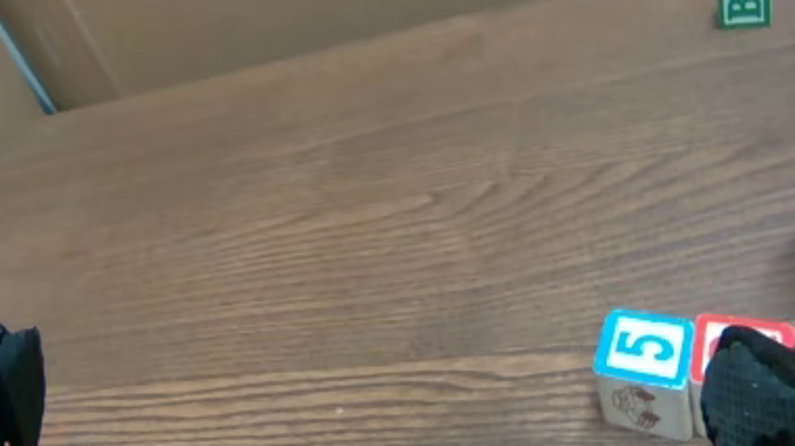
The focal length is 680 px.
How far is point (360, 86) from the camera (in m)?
0.56
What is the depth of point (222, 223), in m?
0.46
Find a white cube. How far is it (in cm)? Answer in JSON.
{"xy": [643, 359], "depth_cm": 23.6}
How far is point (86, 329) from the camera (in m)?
0.41
